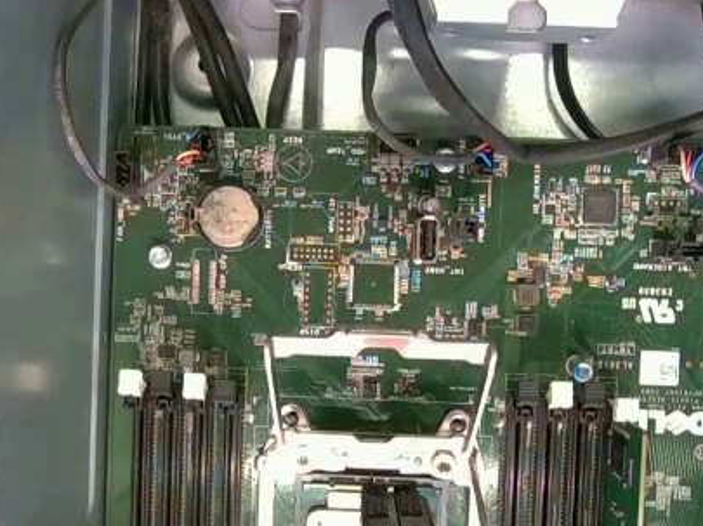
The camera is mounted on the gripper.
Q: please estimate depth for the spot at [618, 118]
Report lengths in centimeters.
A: I'd estimate 25 centimeters.
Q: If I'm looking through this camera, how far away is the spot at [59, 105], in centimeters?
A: That's 19 centimeters.
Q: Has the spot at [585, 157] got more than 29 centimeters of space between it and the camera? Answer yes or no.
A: no
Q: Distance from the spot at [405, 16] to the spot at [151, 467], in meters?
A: About 0.17 meters.
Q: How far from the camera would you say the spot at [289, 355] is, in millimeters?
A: Looks like 228 millimeters.
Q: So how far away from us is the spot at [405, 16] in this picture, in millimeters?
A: 161 millimeters or so.
